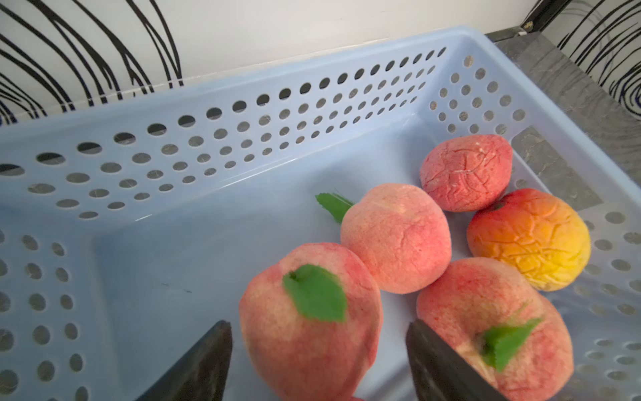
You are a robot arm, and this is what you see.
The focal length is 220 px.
Prompt: Before grasping, in my camera's picture, do I need to go up or down to point straight at the orange-pink peach at (395, 230)? Reply in plain English.
Response: Up from the camera's view.

Prompt: Before grasping, in my camera's picture, do I need to go up or down to point straight at the light blue perforated basket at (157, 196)? Reply in plain English.
Response: Up from the camera's view.

Prompt: find the forward offset of the orange-pink peach at (395, 230) from the fingertips along the gripper's axis
Reply in plain English.
Response: Approx. 4.2 cm.

Prompt: Going 3 cm along the direction the fingers point: short of the light blue perforated basket still?
Response: Yes

Prompt: How far is the red peach at (312, 358) from the end effector fingertips? Reply in plain English.
Response: Around 1.2 cm, I'd say.

Prompt: Is the tool tip left of the orange-pink peach at (395, 230)?
Response: Yes

Prompt: left or right of the gripper, the light blue perforated basket? Reply in plain English.
Response: Left.

